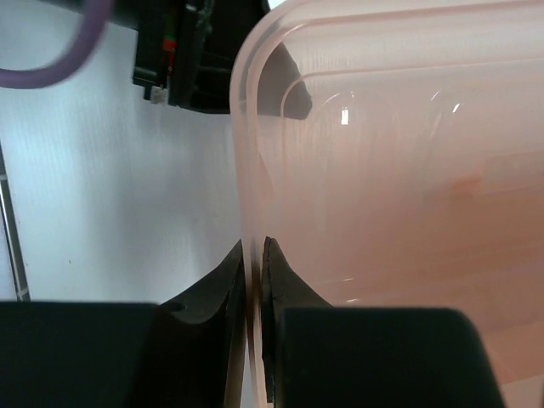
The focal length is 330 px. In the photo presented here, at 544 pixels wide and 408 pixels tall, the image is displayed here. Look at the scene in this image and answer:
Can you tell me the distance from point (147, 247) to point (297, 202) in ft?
0.42

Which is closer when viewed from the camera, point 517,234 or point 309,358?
point 309,358

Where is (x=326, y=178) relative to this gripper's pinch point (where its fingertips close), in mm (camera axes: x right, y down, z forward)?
(51, -41, 122)

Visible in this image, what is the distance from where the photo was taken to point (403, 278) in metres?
0.30

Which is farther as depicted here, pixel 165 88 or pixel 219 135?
pixel 219 135

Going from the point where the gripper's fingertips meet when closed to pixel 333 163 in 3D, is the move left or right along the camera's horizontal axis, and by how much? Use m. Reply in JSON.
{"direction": "right", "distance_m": 0.056}

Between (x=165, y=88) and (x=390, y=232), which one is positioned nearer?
(x=165, y=88)

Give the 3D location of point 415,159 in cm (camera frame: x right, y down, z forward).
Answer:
(11.9, -4.2, 27.7)

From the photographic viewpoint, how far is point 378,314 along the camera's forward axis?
33 millimetres

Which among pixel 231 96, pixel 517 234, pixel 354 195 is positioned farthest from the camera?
pixel 517 234

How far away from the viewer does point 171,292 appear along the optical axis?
28.5cm

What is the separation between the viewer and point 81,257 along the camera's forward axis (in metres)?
0.27

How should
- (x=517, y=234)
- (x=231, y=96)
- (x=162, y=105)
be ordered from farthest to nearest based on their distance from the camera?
(x=517, y=234) > (x=162, y=105) > (x=231, y=96)

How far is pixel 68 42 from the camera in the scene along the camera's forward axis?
240 millimetres

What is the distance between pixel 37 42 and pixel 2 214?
0.13 meters

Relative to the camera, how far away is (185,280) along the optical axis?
284 mm

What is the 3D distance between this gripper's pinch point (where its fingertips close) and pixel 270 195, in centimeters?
12.4

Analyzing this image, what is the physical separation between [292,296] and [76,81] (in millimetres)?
251

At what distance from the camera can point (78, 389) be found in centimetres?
2.9

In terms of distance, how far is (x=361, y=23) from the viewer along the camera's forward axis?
0.26 metres

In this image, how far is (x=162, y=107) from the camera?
25.5 centimetres

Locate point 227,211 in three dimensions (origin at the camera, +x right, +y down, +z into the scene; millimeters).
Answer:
(-37, 2, 276)

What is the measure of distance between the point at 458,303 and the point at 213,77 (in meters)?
0.30

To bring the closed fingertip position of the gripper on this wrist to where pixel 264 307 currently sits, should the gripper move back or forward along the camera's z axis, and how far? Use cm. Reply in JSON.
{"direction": "back", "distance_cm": 7.3}

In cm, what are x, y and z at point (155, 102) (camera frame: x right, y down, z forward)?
(-5.5, -5.0, 15.6)

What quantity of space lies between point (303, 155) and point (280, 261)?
16.5 centimetres

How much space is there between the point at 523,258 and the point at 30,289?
442 mm
